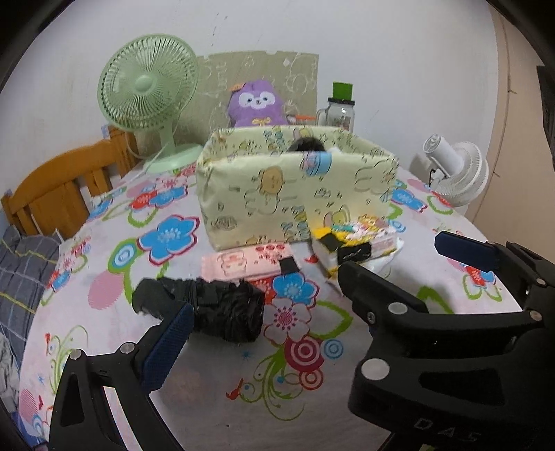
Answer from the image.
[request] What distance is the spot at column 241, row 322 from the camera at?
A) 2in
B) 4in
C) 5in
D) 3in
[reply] C) 5in
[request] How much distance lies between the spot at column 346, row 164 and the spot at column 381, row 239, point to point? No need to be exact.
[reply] 3in
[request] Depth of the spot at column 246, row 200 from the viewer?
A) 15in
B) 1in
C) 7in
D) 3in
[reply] C) 7in
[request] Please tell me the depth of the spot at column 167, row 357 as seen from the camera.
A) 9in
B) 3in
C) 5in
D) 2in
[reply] B) 3in
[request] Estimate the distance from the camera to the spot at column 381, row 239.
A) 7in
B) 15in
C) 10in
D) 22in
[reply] A) 7in
